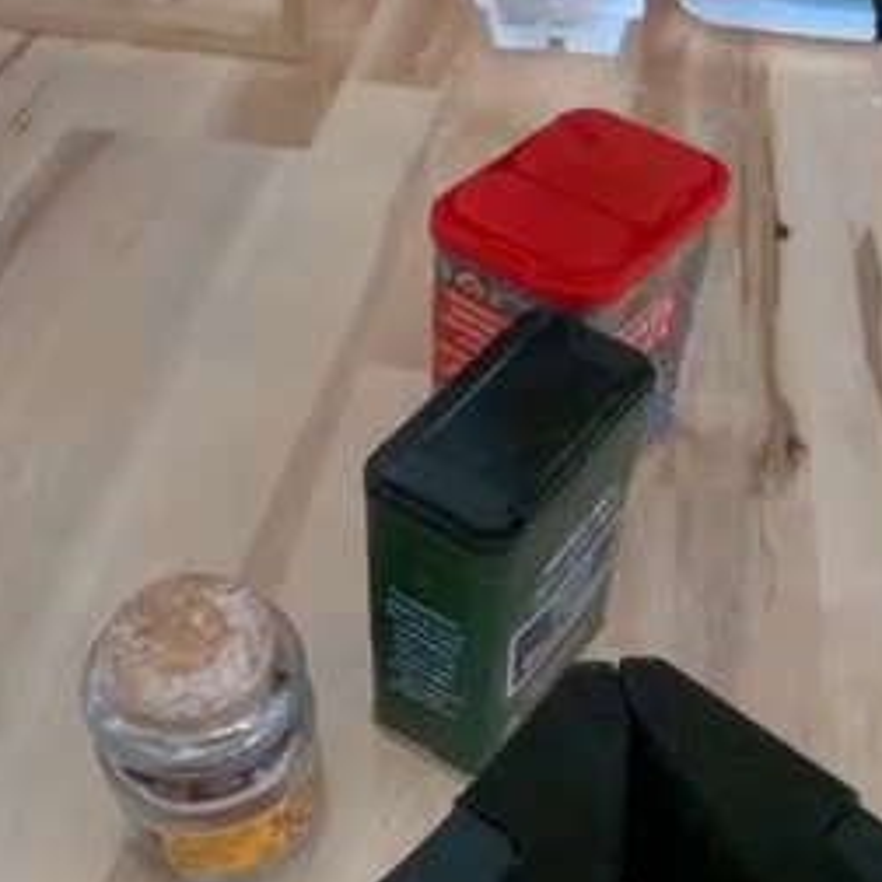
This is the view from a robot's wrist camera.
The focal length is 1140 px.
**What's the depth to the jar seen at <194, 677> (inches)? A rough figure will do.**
The jar seen at <194, 677> lies at roughly 8 inches from the camera.

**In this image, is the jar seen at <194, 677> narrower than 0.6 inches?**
No

